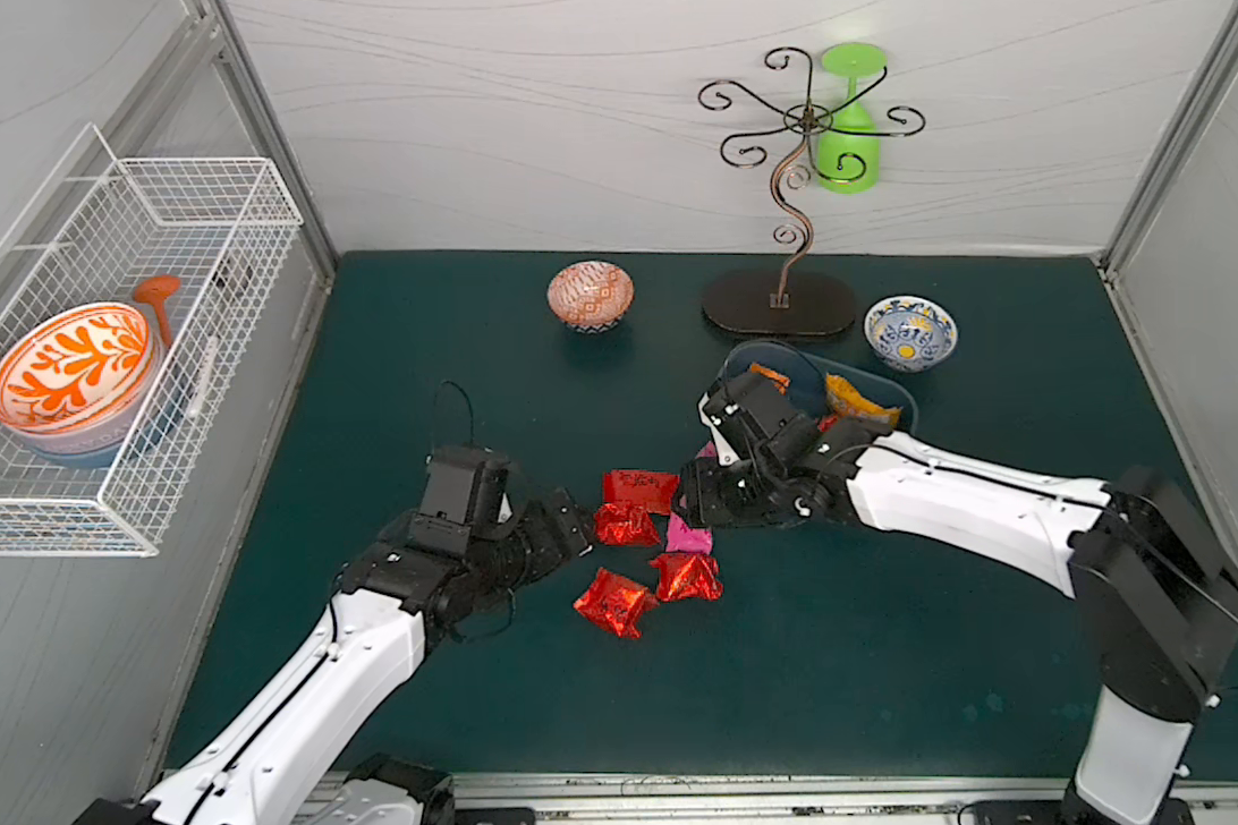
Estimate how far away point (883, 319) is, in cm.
113.0
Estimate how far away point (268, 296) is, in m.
0.758
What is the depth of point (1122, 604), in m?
0.467
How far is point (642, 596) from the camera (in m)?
0.876
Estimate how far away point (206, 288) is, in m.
0.667
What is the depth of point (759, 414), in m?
0.696
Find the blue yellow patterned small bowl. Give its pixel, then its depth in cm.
(917, 333), 113.5 cm
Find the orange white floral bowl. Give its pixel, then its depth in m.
(74, 382), 0.653 m
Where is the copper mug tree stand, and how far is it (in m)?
(778, 303), 1.171 m
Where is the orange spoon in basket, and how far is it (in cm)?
(160, 288), 76.0 cm
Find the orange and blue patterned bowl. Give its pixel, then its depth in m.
(590, 295), 1.177 m
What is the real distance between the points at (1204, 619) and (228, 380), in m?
0.733
